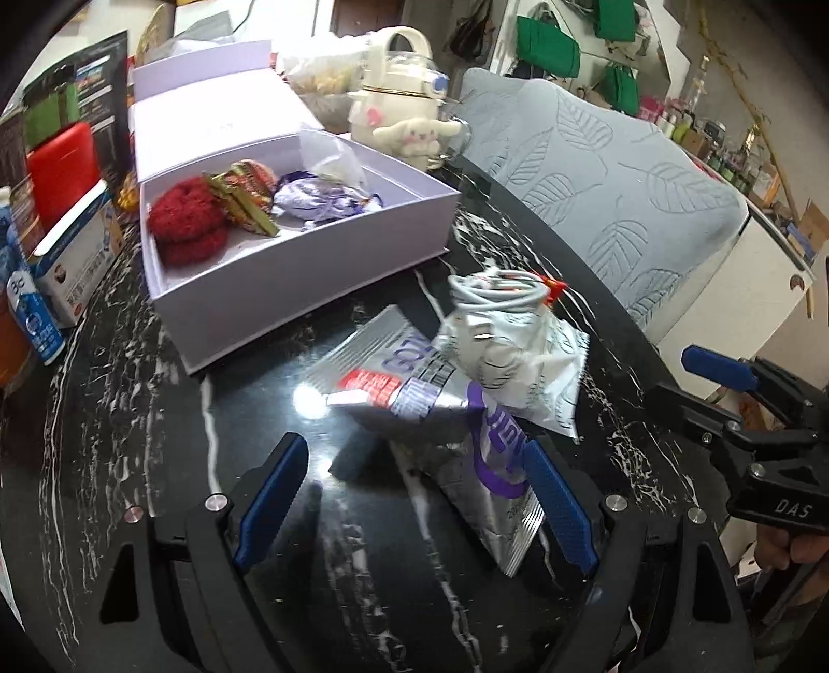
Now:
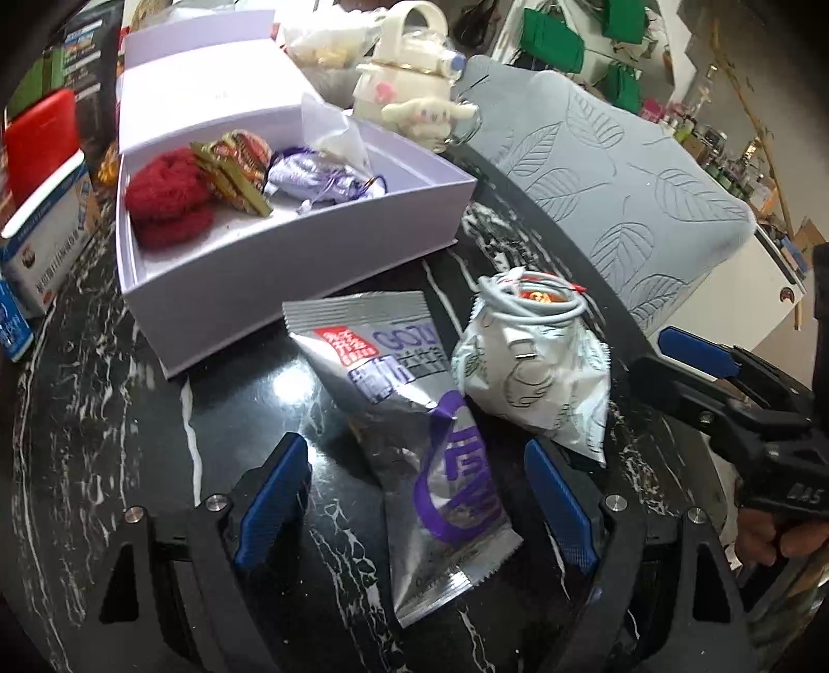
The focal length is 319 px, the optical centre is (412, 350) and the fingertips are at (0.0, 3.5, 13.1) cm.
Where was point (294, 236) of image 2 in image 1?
[300, 250]
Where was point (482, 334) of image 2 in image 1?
[455, 325]
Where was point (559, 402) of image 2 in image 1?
[527, 382]
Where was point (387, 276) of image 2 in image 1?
[383, 283]
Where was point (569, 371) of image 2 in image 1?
[537, 354]
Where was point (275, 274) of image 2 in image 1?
[283, 283]
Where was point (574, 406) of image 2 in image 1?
[543, 386]
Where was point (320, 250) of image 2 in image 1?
[321, 262]
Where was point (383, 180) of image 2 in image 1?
[379, 198]
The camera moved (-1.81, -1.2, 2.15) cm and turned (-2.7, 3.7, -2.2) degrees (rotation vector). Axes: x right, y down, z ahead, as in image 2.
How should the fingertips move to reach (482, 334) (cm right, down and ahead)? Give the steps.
In image 1: (455, 325)
Lens distortion: small
Without the rotation = (455, 325) rotated by (2.7, -3.7, 2.2) degrees = (436, 311)
Parallax in x = 436 - 482 = -46 px
Pixels from centre = 436 - 412 = 24 px
Depth = (focal length * move right - pixels from centre * move ahead) / parallax = (319 * (-1.81) - 24 * 2.15) / (-46) = (-577.39 - 51.6) / (-46) = -628.99 / (-46) = 13.7 cm
Right of the camera = (x - centre x) * depth / focal length = (482 - 412) * 13.7 / 319 = 3.0 cm
Down from the camera = (y - centre y) * depth / focal length = (334 - 350) * 13.7 / 319 = -0.7 cm
Offset = (right, down, depth) - fingertips = (3.0, -0.7, 13.7) - (0.0, 3.5, 13.1) = (3.0, -4.2, 0.6) cm
If I closed now, would that point be between the fingertips? no
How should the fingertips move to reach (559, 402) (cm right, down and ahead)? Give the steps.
In image 1: (527, 382)
Lens distortion: too large to triangulate
Depth: about 12.4 cm
Right of the camera: about 6.2 cm
Down from the camera: about 2.2 cm
Offset = (right, down, depth) - fingertips = (6.2, 2.2, 12.4) - (0.0, 3.5, 13.1) = (6.2, -1.3, -0.7) cm
If I closed now, would that point be between the fingertips? no
